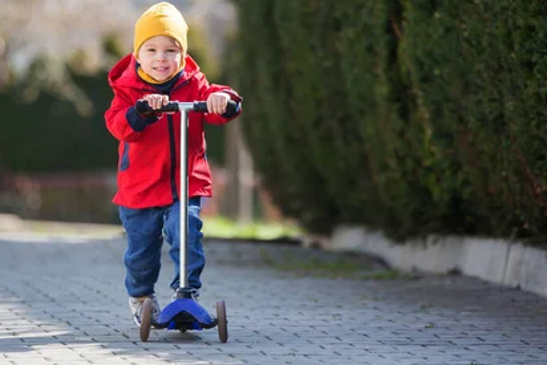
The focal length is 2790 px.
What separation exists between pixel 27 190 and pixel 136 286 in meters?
41.5

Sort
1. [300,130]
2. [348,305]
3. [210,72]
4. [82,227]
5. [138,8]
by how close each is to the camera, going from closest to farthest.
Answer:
[348,305] → [300,130] → [82,227] → [210,72] → [138,8]

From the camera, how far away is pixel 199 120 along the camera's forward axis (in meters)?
14.1

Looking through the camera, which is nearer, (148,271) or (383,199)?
(148,271)

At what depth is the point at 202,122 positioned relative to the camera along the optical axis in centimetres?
1416

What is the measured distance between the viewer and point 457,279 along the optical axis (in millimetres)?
20178

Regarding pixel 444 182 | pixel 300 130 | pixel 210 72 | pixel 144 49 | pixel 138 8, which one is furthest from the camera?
pixel 138 8

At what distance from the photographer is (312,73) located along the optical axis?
25.3 metres

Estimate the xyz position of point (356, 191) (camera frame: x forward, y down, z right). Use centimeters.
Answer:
(2509, 8, 75)

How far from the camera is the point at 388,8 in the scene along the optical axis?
2126 cm

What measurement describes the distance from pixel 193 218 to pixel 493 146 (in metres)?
4.75

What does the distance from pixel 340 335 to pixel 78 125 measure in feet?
164

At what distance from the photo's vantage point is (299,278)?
68.0ft

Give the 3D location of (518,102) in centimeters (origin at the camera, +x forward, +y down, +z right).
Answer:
(1704, -49, 150)

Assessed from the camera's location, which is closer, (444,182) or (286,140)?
(444,182)

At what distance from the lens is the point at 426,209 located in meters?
21.5

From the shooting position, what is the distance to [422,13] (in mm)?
20008

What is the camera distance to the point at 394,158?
21549mm

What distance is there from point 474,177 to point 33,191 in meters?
37.4

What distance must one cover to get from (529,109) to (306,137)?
33.1 feet

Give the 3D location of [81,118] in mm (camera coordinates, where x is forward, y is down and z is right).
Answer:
(63744, -1457, -4388)

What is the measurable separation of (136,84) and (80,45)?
4952 cm
